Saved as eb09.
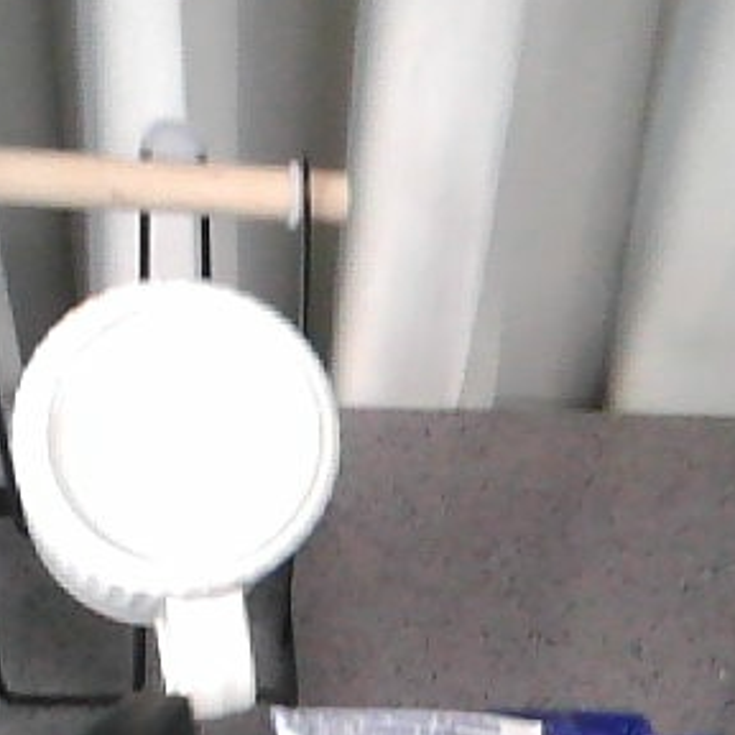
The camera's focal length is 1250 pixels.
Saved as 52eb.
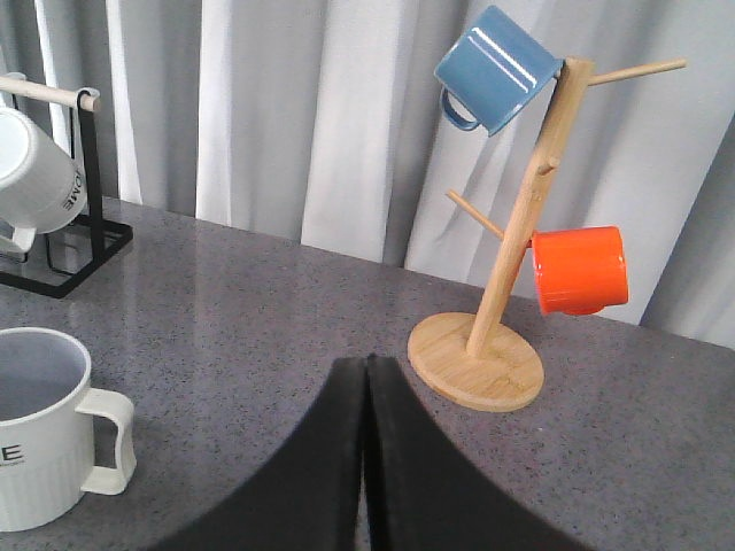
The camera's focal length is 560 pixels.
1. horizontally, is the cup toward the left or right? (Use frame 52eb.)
Right.
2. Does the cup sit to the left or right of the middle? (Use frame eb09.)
Left.
